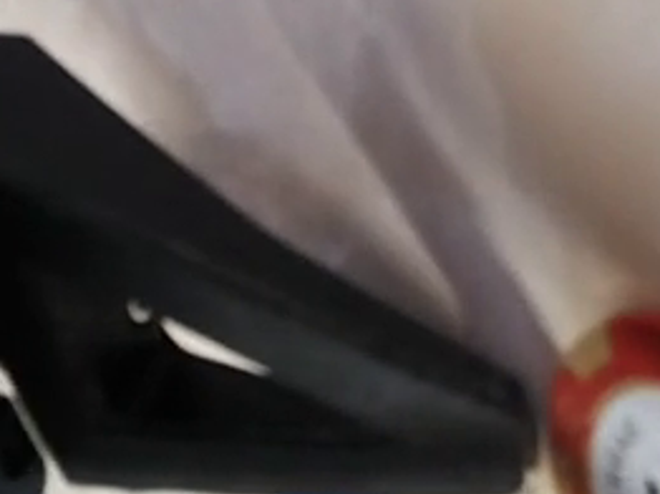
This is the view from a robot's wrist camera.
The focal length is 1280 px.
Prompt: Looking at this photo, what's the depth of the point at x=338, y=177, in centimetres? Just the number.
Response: 16.5

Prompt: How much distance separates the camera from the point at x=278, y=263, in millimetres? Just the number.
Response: 138

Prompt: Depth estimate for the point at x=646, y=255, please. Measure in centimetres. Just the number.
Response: 11.7

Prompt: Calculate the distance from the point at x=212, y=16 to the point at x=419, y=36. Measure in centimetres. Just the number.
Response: 5.4

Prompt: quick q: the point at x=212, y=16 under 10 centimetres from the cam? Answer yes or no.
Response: no

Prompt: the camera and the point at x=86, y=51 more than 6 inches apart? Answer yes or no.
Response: yes

